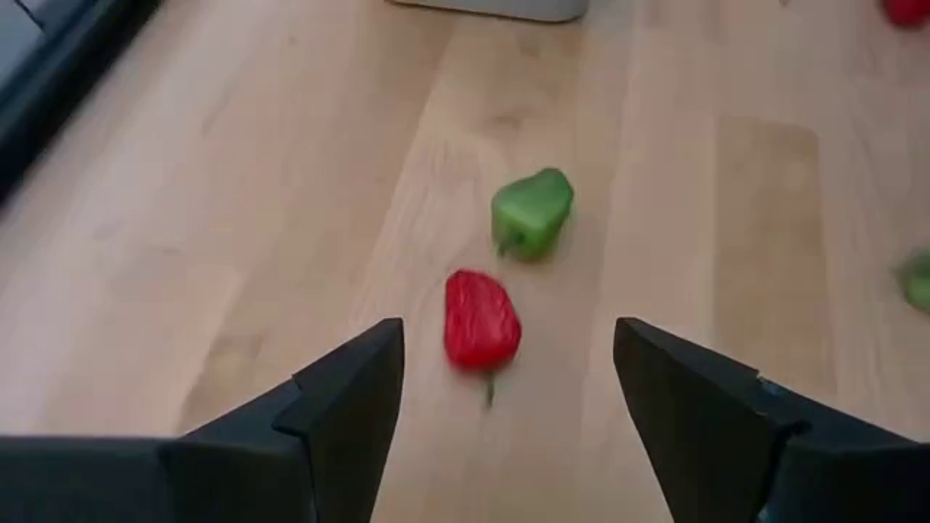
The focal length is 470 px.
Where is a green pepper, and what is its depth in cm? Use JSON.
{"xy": [531, 205], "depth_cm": 17.9}
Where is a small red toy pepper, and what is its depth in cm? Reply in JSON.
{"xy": [483, 321], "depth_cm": 15.9}
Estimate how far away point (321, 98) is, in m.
0.226
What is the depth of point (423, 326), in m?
0.181
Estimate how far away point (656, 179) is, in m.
0.214
